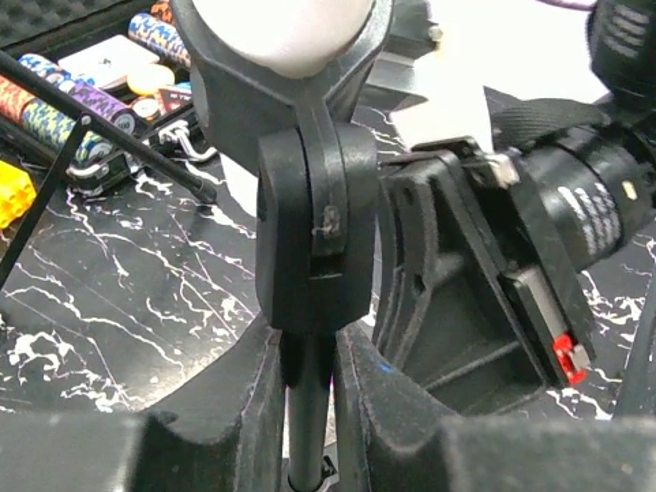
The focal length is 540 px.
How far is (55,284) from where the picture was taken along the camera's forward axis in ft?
1.393

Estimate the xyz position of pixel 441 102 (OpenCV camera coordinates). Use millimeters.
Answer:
(41, -52, 195)

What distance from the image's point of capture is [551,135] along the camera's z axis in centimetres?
21.7

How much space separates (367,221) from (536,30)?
0.642 meters

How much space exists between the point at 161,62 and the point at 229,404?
62.2 centimetres

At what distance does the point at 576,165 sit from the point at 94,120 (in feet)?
1.012

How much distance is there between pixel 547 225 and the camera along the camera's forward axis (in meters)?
0.187

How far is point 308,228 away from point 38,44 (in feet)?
2.085

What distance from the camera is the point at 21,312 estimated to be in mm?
404

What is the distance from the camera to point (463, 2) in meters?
0.664

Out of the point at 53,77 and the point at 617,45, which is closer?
the point at 617,45

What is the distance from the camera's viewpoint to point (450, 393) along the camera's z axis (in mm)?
207

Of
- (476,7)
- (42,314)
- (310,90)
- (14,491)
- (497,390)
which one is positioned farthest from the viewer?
(476,7)

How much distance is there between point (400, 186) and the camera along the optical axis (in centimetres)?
19.5

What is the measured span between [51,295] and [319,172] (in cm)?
39.9

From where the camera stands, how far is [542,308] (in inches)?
7.60

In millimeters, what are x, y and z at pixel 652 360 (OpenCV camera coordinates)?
(260, 92, 427)

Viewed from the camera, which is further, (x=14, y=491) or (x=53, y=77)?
(x=53, y=77)

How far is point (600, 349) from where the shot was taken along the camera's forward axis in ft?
1.410

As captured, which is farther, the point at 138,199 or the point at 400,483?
the point at 138,199

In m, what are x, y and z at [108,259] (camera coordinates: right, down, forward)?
(-0.186, 0.012, 0.447)

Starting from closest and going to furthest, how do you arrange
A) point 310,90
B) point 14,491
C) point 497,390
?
point 14,491 → point 310,90 → point 497,390

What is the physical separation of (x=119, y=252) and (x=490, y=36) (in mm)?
514
